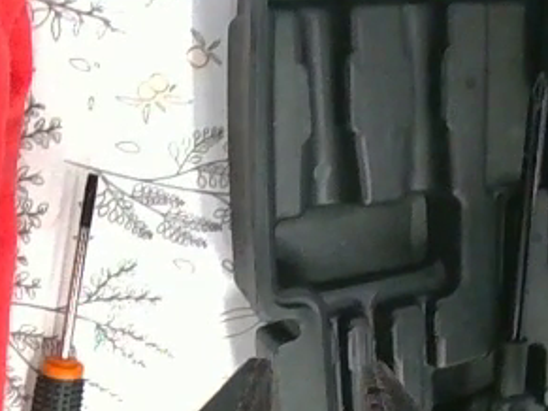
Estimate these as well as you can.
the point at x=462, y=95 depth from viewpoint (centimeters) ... 20.8
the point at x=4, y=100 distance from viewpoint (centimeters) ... 17.0
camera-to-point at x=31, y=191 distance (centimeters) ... 19.4
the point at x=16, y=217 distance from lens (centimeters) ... 18.7
